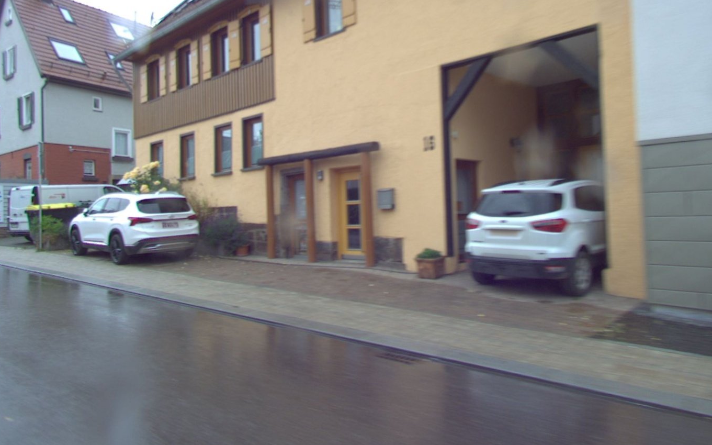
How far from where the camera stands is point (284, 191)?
41.6 ft

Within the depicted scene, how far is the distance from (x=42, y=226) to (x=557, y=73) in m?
14.9

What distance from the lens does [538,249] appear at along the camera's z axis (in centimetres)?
738

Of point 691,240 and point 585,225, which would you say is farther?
point 585,225

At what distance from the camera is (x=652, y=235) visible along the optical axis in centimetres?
719

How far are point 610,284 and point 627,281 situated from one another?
596 millimetres

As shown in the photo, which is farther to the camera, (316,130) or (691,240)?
(316,130)

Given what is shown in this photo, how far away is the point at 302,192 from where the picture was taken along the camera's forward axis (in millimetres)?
12576

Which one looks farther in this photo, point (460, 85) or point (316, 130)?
point (316, 130)

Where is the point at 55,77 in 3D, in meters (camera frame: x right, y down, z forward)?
(-13.66, -6.39, 23.15)

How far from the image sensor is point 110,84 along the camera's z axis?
26.0 meters

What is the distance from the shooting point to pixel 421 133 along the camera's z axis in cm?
981

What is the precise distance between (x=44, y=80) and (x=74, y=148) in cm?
322

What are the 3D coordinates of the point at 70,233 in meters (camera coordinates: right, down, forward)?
(-7.80, 0.30, 14.17)

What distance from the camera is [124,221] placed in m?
12.0

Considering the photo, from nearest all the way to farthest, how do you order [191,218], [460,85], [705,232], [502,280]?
[705,232], [502,280], [460,85], [191,218]

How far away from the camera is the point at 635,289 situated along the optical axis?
739 cm

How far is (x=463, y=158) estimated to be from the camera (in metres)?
10.0

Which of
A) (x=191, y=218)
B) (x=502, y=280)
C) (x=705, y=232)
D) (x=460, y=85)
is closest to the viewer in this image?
(x=705, y=232)

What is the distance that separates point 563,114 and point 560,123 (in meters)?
1.35

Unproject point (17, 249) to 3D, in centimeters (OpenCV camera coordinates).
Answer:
(-1086, 84, 1659)

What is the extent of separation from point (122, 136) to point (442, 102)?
22.1 metres

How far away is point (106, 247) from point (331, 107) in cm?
640
